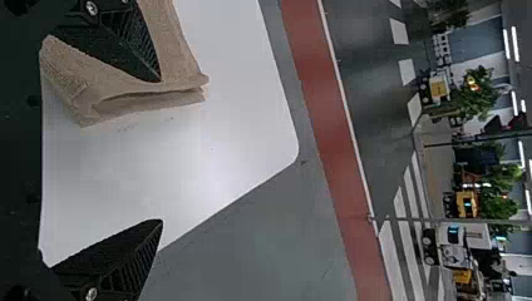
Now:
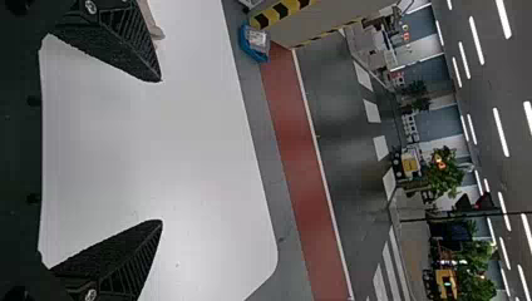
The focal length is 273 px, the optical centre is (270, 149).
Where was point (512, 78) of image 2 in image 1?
out of view
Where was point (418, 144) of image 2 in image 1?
[449, 67]
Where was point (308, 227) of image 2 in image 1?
[329, 152]
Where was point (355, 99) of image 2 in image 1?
[380, 19]
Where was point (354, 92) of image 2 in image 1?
[379, 10]
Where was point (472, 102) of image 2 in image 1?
[520, 11]
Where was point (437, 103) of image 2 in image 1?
[477, 16]
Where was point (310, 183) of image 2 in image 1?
[331, 110]
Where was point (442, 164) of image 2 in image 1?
[474, 86]
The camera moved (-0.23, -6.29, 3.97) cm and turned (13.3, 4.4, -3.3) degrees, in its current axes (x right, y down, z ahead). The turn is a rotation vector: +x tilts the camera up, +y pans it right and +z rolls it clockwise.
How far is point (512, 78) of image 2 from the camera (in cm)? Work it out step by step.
Match in image 1: out of view, so can't triangulate
Depth ≈ 524.5 cm
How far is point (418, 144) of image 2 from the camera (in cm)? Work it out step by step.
Match in image 1: (449, 67)
Lens distortion: small
Without the rotation = (449, 67) rotated by (-13.3, -4.4, 3.3) degrees = (417, 144)
Parallax in x = 417 − 418 = -1 px, too small to triangulate
Depth ≈ 1355.7 cm
